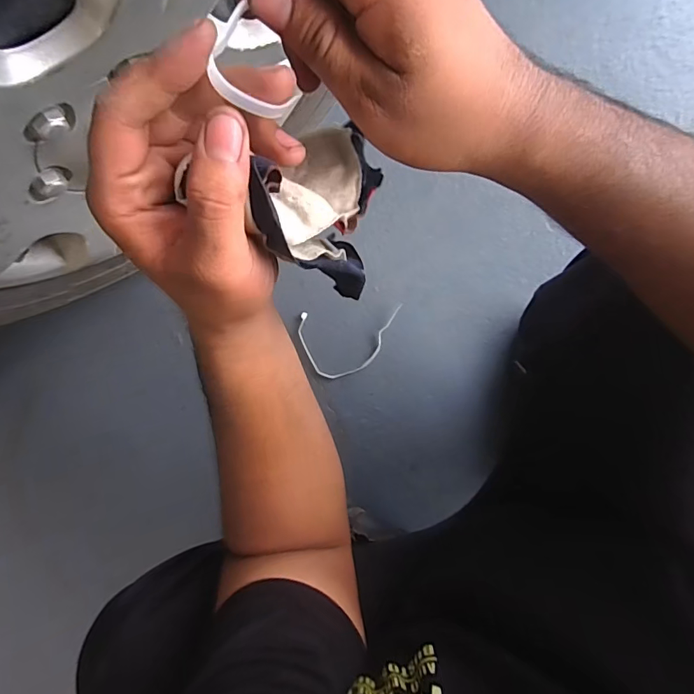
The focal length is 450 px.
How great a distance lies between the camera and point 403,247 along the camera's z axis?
687 millimetres

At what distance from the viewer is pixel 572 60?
0.621 meters

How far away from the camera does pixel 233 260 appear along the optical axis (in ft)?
0.611

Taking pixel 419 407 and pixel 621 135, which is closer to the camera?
pixel 621 135

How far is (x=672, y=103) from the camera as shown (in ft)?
2.068

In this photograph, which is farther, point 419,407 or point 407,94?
point 419,407

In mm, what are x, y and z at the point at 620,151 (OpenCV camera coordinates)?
(118, -84, 195)

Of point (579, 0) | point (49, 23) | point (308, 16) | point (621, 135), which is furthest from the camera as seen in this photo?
point (579, 0)

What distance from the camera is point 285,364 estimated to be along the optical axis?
0.926 ft

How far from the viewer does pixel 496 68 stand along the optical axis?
7.17 inches

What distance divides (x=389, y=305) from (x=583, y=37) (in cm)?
44.9

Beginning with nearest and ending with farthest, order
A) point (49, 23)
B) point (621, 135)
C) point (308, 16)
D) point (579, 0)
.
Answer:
point (308, 16)
point (621, 135)
point (49, 23)
point (579, 0)

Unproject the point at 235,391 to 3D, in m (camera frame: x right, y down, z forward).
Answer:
(-0.066, 0.026, 0.267)

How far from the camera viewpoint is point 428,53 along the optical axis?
0.166 meters

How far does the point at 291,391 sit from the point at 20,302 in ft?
1.315

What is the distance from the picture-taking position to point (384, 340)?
0.715m

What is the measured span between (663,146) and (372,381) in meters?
0.554

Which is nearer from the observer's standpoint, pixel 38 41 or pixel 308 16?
pixel 308 16

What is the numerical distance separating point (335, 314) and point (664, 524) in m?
0.482

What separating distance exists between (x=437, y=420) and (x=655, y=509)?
0.379m

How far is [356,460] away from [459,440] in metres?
0.169

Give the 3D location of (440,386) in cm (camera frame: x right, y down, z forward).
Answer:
(15.0, 6.4, 72.6)

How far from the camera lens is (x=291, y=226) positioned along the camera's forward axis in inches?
7.88
